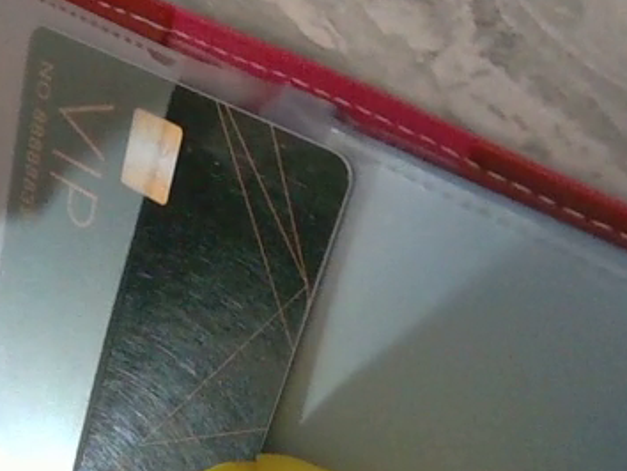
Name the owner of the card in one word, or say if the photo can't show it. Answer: Unknown
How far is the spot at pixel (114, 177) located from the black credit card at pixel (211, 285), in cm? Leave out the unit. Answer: 2.2
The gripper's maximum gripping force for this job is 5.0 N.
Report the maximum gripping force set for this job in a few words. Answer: 5.0 N
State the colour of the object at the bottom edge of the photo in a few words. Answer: Bright yellow
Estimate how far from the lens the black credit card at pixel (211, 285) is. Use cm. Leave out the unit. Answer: 9.9
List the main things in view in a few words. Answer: VIP card, clear plastic sleeve, red stitched edging, marbled surface, yellow object
